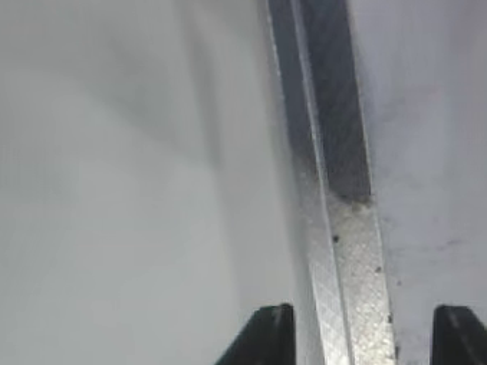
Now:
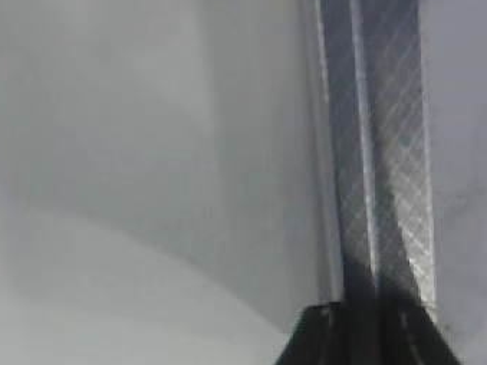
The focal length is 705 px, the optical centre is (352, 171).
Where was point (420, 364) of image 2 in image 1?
on the gripper
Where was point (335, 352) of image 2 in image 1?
on the gripper
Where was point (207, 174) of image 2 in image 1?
[182, 89]
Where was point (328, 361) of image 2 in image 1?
on the gripper
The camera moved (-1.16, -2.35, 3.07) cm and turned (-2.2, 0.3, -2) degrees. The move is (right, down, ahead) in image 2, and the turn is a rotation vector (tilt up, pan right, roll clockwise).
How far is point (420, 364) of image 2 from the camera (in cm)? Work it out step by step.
In image 1: it moves with the camera, so can't triangulate
Depth by eye ≈ 9.5 cm
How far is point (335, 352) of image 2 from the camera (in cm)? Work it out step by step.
In image 1: it moves with the camera, so can't triangulate
Depth by eye ≈ 9.9 cm
